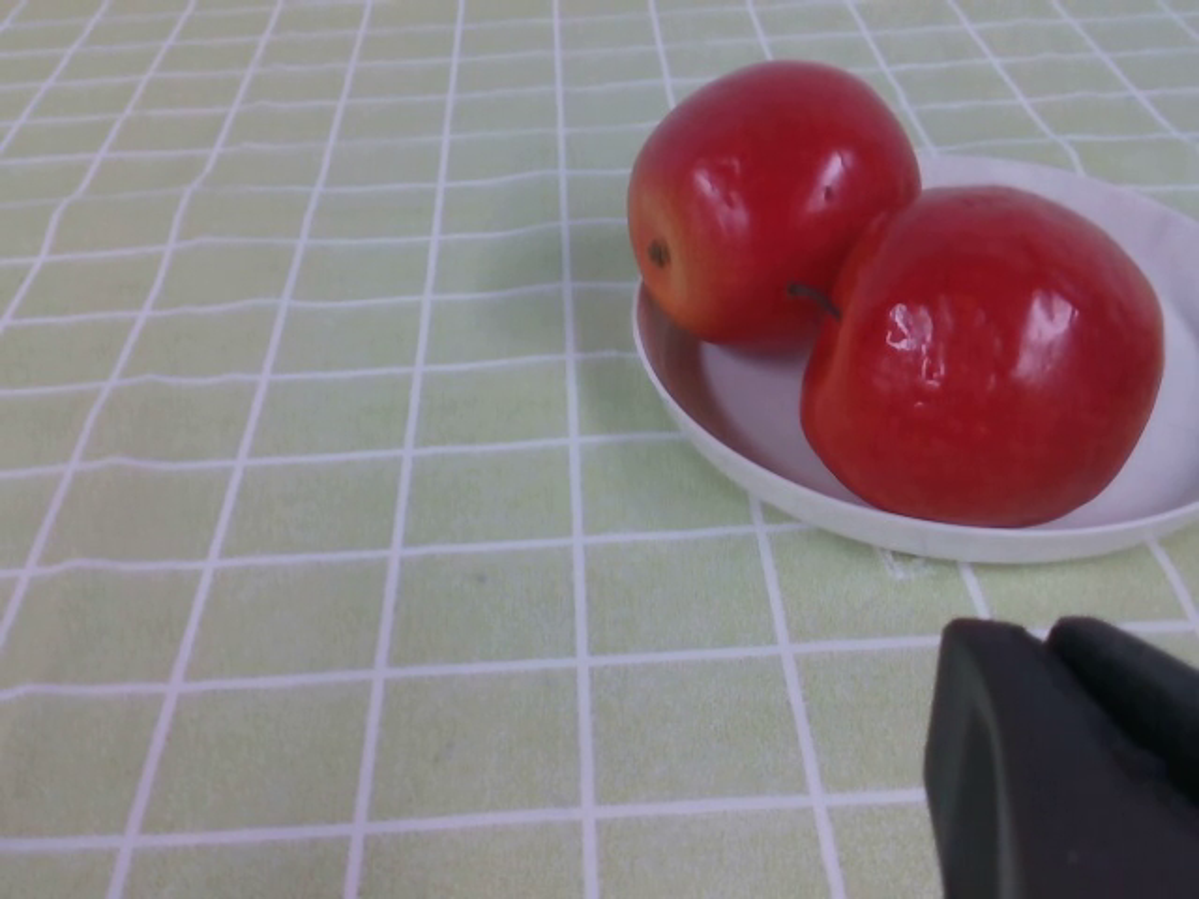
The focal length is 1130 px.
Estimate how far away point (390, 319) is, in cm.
37.7
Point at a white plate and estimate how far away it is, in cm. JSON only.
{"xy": [735, 403], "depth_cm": 33.0}
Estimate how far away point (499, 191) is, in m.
0.44
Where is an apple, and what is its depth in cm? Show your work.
Position in the image: (984, 375)
Endpoints: (935, 520), (1043, 197)
Span in the image = sqrt((1043 - 935)**2 + (520 - 197)**2) = 341 px
True span ~ 8.1 cm
Distance from the camera = focal length * true span / span in the image = 1130 * 8.1 / 341 = 26.8 cm
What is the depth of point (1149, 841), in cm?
7.1
